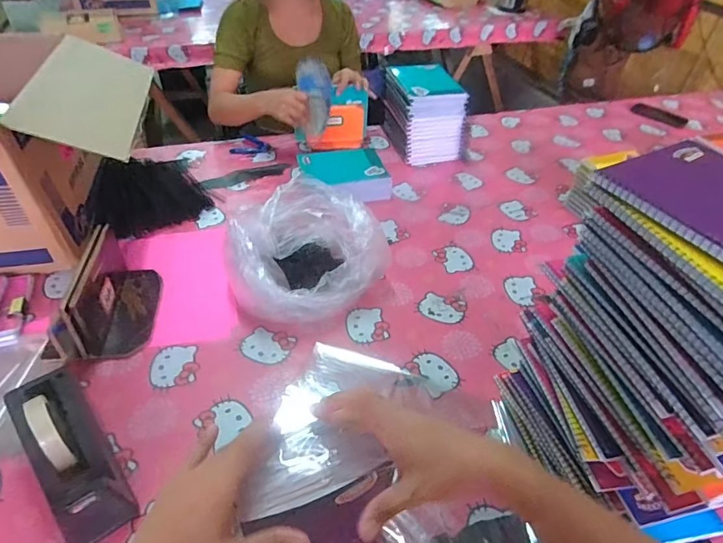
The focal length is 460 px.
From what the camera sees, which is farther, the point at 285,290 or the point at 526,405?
the point at 285,290

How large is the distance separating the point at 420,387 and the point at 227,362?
314 millimetres

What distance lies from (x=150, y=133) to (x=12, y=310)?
77.60 inches

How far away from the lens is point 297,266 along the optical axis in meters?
0.878

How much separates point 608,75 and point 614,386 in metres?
2.350

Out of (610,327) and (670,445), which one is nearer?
(670,445)

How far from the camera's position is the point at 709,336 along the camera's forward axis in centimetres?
33.1

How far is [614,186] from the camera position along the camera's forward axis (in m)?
0.379

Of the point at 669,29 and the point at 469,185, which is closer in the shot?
the point at 469,185

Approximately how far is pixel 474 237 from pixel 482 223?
0.214 ft

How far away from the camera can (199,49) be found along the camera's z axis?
195.7cm

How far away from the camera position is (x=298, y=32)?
4.470 feet

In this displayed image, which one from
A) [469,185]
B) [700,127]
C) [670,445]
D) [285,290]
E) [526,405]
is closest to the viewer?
[670,445]

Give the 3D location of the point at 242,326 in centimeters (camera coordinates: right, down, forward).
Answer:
(-20.8, 9.6, 79.6)

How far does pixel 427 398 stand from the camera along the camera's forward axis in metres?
0.711

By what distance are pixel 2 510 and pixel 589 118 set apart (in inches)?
67.66

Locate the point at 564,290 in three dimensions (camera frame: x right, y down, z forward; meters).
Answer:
(0.217, 0.020, 0.486)

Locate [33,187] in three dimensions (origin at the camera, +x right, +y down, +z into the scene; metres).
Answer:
(-0.550, -0.141, 0.764)

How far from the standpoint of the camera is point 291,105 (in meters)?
1.125

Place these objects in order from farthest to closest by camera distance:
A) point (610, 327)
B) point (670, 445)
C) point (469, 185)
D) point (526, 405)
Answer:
point (469, 185), point (526, 405), point (610, 327), point (670, 445)

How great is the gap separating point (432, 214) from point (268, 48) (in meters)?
0.668

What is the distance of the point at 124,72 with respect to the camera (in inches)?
38.21

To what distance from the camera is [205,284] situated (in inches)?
33.78
